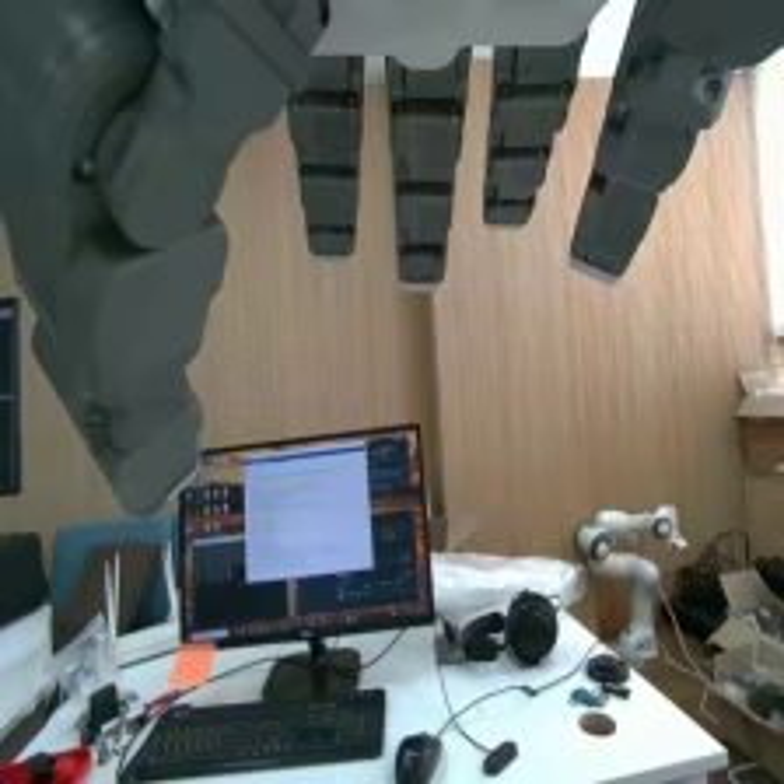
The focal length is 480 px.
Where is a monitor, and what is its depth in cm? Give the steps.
Location: (313, 540)
Opposite edges: (182, 573), (427, 557)
Size in pixels = sqrt((427 - 182)^2 + (573 - 557)^2) = 246 px
Physical size: about 52.4 cm
Distance = focal length * physical size / size in pixels = 480 * 52.4 / 246 = 102.2 cm
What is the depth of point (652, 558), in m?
2.728
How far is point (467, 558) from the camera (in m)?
1.205
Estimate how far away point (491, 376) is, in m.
2.546
